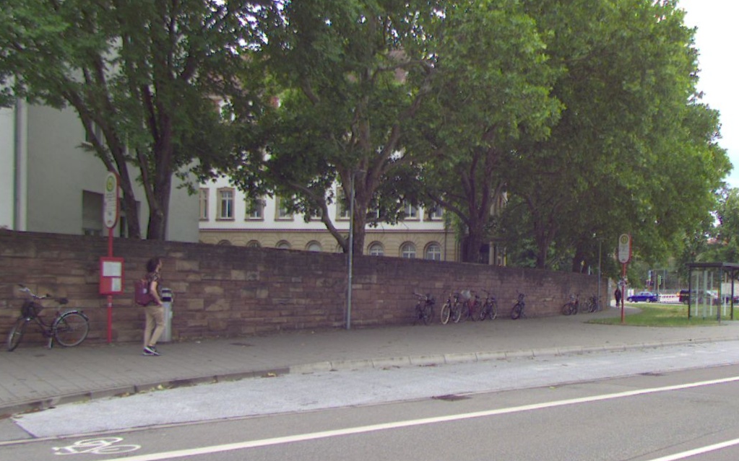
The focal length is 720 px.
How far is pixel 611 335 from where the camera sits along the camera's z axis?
21511 millimetres

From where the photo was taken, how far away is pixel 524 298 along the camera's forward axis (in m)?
32.1

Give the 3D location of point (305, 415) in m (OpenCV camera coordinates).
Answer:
(-0.83, 2.31, 9.21)

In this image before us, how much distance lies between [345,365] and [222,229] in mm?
54474

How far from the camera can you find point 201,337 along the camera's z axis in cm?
1719

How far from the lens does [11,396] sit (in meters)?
9.48

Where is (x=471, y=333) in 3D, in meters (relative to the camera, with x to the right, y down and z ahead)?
(2.95, 2.88, 20.48)

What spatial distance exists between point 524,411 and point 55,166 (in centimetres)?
1906

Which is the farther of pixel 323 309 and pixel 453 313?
pixel 453 313

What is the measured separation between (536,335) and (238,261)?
29.0 ft

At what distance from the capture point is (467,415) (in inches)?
360

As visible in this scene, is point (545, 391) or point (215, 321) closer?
point (545, 391)

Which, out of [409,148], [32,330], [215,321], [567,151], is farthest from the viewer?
[567,151]

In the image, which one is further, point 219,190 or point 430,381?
point 219,190

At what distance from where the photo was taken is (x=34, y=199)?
2264cm

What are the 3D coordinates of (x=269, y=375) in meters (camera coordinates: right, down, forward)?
(-1.76, 2.48, 12.65)

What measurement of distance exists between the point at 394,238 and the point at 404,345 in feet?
151

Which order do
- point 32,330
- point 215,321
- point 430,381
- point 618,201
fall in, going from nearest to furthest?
point 430,381
point 32,330
point 215,321
point 618,201

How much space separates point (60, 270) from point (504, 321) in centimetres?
1664

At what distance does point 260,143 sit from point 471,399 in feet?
36.9

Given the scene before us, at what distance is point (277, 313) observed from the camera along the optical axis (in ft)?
63.3

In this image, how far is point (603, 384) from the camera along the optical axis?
497 inches

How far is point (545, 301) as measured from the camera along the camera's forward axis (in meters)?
34.6
